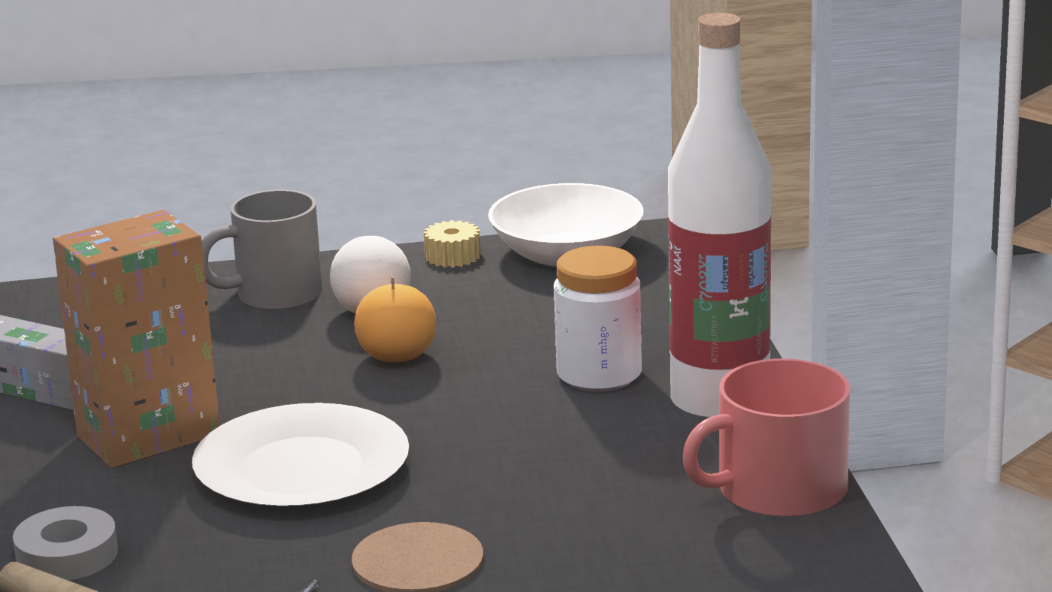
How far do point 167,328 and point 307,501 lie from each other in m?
0.177

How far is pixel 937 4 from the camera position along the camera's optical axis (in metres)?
3.228

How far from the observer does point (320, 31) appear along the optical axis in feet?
16.967

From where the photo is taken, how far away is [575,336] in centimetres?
186.5

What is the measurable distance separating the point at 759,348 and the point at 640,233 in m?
0.360

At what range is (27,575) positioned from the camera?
161.2cm

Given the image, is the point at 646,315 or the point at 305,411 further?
the point at 646,315

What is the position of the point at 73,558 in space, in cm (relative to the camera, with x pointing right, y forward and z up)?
(-30.6, 164.8, -17.7)

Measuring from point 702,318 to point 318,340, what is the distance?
34.9 centimetres

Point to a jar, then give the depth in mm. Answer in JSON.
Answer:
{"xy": [597, 318], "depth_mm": 1852}

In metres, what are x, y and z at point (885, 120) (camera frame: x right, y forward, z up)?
(0.483, 3.283, 0.236)

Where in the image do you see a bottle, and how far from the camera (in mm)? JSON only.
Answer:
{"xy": [717, 231], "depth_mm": 1776}

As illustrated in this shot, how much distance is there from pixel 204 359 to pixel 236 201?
0.278 meters

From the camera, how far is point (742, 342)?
71.47 inches

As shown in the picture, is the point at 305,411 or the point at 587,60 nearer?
the point at 305,411

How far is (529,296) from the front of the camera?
2.052 m

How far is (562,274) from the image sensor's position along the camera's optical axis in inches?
73.10

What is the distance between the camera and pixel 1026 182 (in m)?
4.128

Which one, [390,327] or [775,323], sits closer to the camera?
[390,327]
